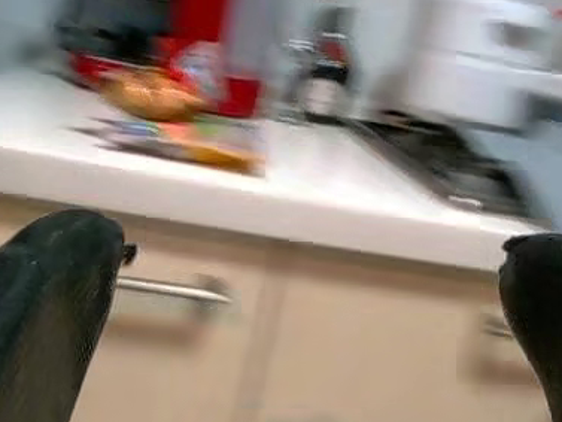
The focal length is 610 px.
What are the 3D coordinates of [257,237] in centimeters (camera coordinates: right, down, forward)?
(-1.8, 2.0, 45.7)

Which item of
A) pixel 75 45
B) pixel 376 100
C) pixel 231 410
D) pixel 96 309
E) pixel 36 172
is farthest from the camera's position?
pixel 376 100

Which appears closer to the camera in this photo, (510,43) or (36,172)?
(36,172)

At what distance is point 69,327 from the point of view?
0.263ft

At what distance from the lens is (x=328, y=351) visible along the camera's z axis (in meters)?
0.49

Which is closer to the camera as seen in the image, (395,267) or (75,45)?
(395,267)

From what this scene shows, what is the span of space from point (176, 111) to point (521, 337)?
39.0cm

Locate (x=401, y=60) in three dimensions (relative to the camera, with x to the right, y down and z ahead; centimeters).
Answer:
(19.5, -24.4, 97.2)

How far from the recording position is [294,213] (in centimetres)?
44.5

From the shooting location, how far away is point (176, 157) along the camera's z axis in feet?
1.52

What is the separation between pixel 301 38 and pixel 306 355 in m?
0.52

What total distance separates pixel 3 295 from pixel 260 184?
388mm

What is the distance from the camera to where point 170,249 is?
1.474 ft

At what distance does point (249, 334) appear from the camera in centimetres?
48.1

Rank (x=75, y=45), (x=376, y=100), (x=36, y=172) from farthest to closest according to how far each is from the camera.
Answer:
1. (x=376, y=100)
2. (x=75, y=45)
3. (x=36, y=172)

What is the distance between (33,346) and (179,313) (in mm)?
408

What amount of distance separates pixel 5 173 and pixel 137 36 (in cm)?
52.7

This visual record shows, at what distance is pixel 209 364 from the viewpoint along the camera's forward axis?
1.588 ft

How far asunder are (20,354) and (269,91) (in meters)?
0.84

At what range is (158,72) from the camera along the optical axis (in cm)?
47.4

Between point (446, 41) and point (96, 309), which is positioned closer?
point (96, 309)

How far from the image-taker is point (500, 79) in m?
0.80

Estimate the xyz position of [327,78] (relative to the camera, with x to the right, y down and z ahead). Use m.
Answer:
(0.066, -0.191, 0.860)
